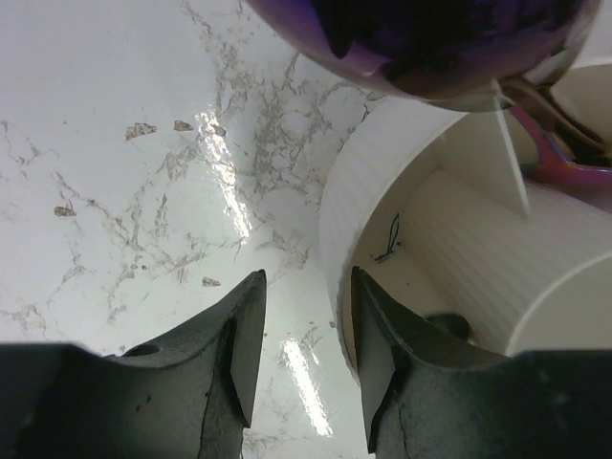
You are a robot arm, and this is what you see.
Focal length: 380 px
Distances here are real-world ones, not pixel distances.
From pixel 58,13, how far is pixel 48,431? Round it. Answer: ~8 inches.
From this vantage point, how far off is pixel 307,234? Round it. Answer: ~8 inches.
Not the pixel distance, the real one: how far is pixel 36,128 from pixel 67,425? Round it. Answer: ~8 inches.
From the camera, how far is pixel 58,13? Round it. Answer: ~6 inches.
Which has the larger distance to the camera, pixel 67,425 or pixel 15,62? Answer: Pixel 15,62.
